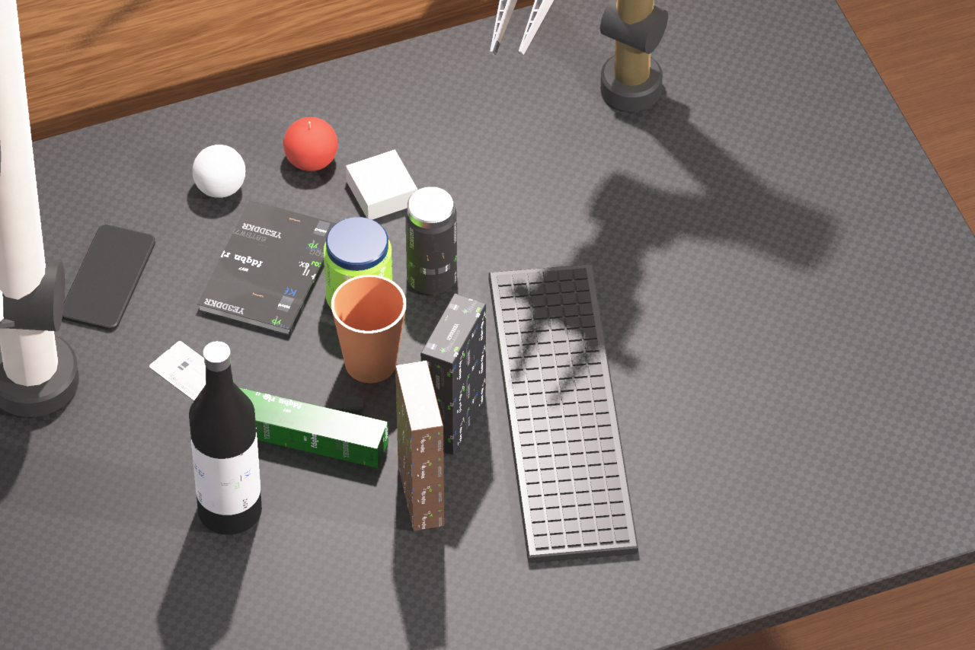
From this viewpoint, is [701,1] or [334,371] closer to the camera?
[334,371]

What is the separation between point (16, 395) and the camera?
4753 millimetres

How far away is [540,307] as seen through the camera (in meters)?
4.865

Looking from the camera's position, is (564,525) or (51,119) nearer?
(564,525)

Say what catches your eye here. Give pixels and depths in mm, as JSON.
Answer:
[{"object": "box", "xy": [458, 366], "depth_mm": 4631}]

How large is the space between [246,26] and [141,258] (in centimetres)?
41.3

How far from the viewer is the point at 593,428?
4746mm

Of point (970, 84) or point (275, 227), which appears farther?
point (970, 84)

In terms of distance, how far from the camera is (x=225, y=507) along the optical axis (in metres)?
4.625

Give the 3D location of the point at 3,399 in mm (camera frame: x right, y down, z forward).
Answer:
(-582, 90, 4760)

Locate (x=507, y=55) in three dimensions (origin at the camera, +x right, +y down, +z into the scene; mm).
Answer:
(26, -351, 5146)

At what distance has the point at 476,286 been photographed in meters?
4.904

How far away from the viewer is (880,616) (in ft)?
18.279

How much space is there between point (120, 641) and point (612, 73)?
1034 mm

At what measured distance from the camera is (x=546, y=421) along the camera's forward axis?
475.2 centimetres

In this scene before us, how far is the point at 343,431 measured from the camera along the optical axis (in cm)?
471.5

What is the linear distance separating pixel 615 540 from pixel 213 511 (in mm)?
472

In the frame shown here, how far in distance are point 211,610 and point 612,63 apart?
95.8 centimetres
